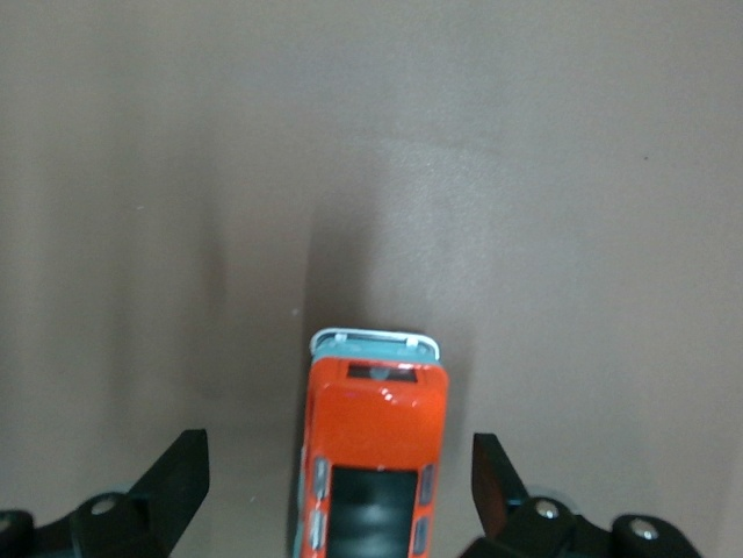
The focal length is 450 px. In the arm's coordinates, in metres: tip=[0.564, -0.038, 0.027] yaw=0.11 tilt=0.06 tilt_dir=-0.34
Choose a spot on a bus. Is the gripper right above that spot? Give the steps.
Bus: pixel (374, 458)
Spot straight below the gripper: (344, 444)
Gap right in the picture ≈ 0.009 m
Gap up in the picture ≈ 0.003 m
Picture right, in the arm's axes = (cos(yaw), sin(yaw)) = (cos(0.11), sin(0.11)) = (0.994, 0.110)
Picture up, in the arm's axes = (-sin(yaw), cos(yaw)) = (-0.110, 0.994)
Move = gap right × picture right + gap up × picture up = 0.009 × (0.994, 0.110) + 0.003 × (-0.110, 0.994) = (0.009, 0.004) m
New position = tip + move = (0.564, -0.038) + (0.009, 0.004) = (0.573, -0.034) m
Distance to move = √(0.009² + 0.004²) = 0.010 m
Lined up (within 0.02 m)? 0.010 < 0.02, so yes
